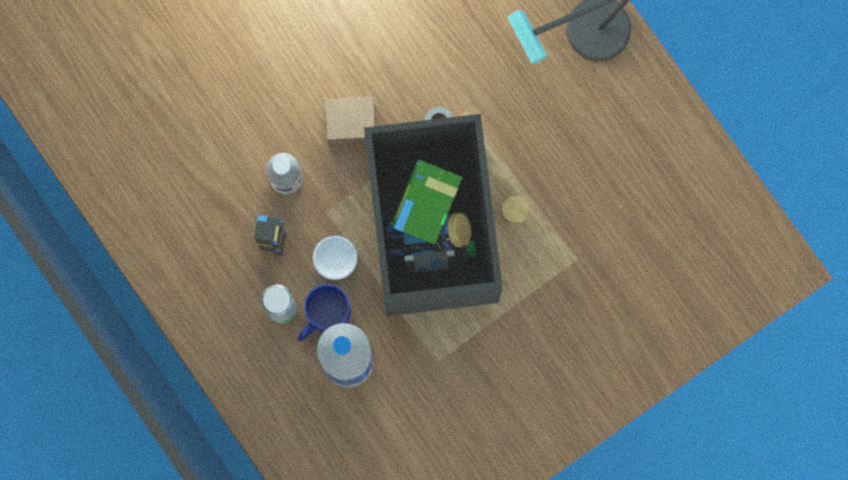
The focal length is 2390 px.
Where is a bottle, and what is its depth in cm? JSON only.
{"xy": [345, 355], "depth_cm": 392.3}
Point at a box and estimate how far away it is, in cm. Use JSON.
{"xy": [426, 202], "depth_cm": 402.0}
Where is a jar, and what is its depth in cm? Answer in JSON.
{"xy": [446, 239], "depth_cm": 407.6}
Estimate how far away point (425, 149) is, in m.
4.258
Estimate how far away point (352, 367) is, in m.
3.959
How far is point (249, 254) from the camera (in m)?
4.238
